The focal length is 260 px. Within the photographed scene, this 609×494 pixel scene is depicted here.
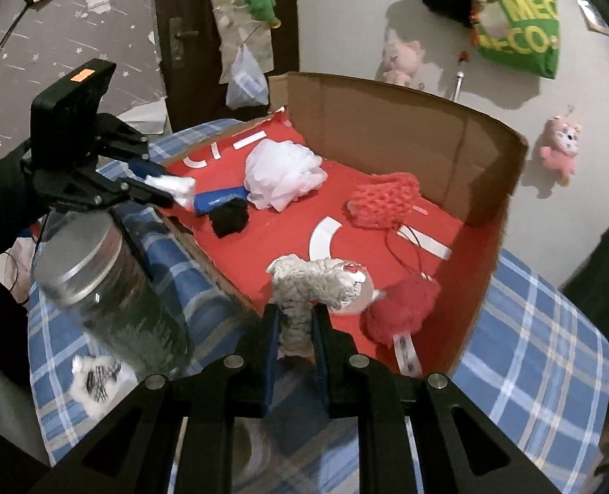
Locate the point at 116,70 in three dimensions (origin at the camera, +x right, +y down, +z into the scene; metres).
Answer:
(-0.706, -0.674, 0.597)

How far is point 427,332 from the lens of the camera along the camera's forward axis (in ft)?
0.57

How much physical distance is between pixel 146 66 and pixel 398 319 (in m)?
1.15

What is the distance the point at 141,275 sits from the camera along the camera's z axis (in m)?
0.13

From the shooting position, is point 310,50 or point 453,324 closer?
point 453,324

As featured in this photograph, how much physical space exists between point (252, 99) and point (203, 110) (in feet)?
0.80

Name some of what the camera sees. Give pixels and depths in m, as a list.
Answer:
- cream crocheted toy (317, 285): 0.119 m
- black scrap (229, 222): 0.258 m

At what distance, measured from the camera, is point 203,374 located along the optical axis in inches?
2.72

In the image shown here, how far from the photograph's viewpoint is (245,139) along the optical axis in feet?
1.19

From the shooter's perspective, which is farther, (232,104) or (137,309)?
(232,104)

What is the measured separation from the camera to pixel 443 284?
218mm

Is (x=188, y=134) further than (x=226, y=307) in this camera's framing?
Yes

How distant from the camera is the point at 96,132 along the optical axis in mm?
179

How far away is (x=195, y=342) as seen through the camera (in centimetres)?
18.7

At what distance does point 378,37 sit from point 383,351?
130.2 cm

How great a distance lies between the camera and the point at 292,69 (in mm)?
1257

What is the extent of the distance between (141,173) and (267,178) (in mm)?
133

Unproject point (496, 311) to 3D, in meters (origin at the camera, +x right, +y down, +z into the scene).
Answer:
(0.191, 0.064, 0.197)
